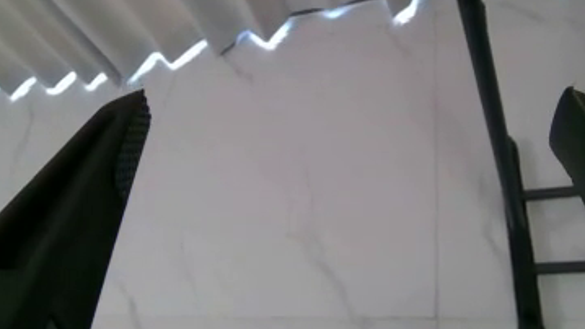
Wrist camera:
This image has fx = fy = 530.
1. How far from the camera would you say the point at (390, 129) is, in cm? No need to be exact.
120 cm
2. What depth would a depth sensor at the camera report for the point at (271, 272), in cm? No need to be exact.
110 cm
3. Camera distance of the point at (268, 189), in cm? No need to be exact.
123 cm
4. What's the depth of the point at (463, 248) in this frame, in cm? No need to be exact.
97 cm
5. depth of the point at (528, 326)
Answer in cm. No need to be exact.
82 cm
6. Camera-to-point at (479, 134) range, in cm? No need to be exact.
108 cm
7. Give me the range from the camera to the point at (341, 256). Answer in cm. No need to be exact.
106 cm
